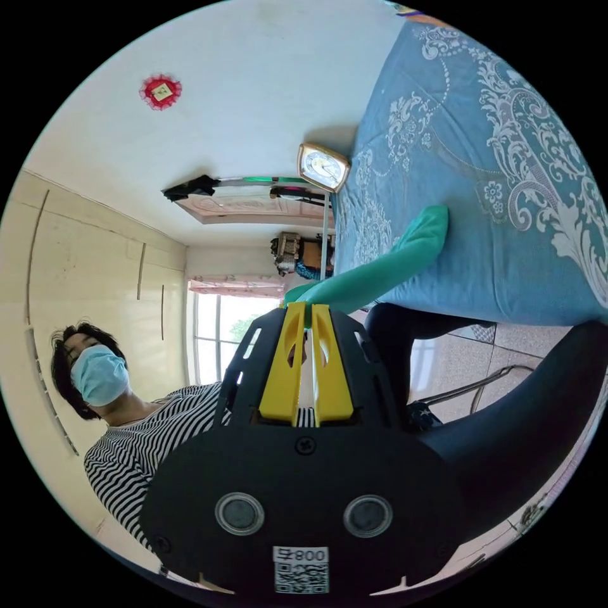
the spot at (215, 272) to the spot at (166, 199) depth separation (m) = 2.41
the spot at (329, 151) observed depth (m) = 1.08
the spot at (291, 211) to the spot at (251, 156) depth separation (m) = 1.34
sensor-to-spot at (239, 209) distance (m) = 2.53
